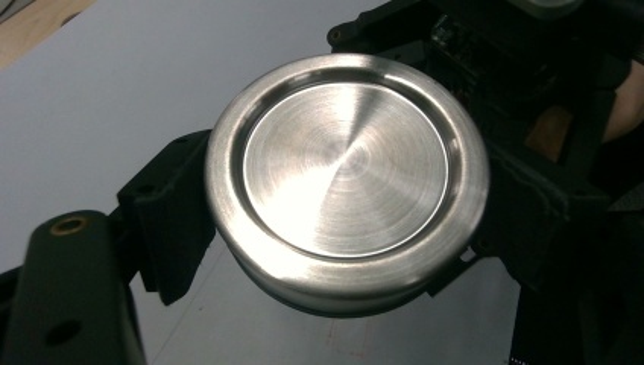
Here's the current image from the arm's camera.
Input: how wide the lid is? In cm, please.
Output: 7.2 centimetres
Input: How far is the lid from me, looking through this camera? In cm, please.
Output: 8.8 centimetres
